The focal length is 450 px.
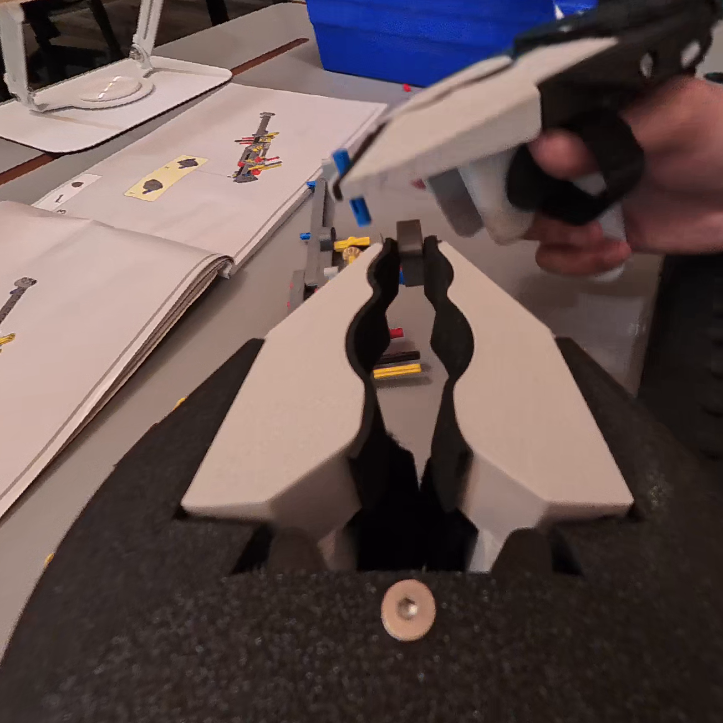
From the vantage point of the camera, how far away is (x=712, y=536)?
0.06 metres

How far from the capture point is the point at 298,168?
363 mm

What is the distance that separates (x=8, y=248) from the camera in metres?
0.32

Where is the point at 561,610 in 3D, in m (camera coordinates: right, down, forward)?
(0.023, 0.027, 0.052)

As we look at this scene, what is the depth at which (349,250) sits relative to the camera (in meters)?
0.28

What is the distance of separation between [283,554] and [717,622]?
53 mm

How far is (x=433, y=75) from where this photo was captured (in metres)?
0.44

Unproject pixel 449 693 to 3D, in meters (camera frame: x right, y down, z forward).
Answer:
(0.009, 0.032, 0.048)

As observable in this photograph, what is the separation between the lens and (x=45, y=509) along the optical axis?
219 millimetres

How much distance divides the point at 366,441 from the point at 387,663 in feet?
0.10

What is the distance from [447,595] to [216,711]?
2.5 centimetres

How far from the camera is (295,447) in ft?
0.25

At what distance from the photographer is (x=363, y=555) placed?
0.618 ft

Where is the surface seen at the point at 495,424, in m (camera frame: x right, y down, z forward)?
(0.024, 0.010, 0.076)

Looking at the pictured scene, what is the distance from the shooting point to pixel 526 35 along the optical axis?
0.16 meters

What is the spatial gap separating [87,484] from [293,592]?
20.0 centimetres
